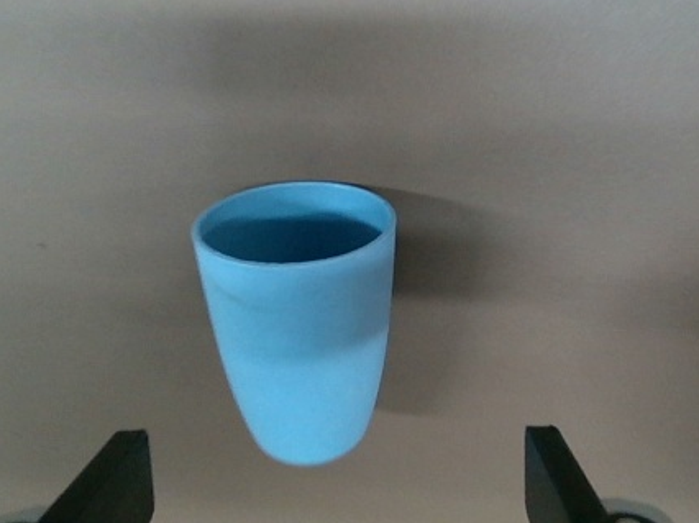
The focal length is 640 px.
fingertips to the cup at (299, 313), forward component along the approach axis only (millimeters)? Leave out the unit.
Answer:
67
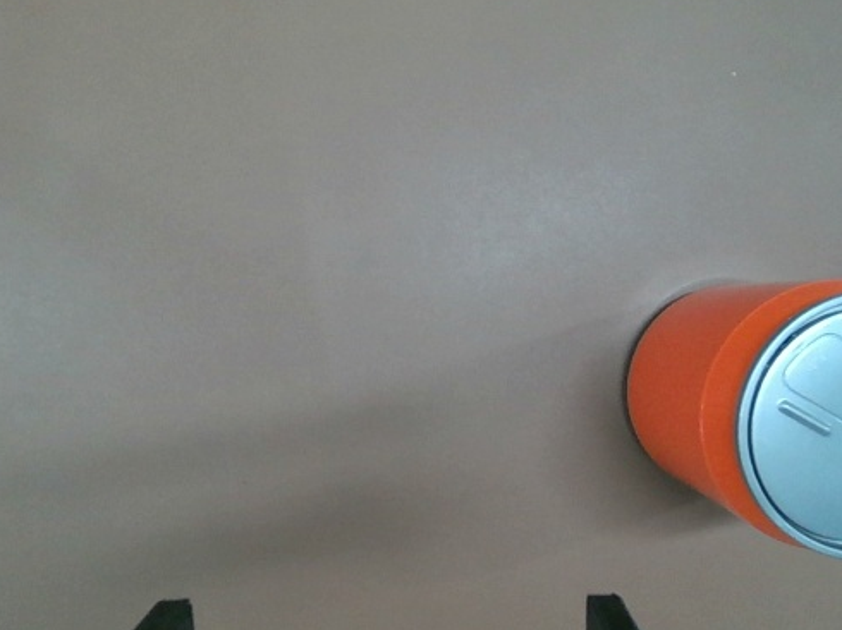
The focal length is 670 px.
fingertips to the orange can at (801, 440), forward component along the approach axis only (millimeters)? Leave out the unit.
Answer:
231
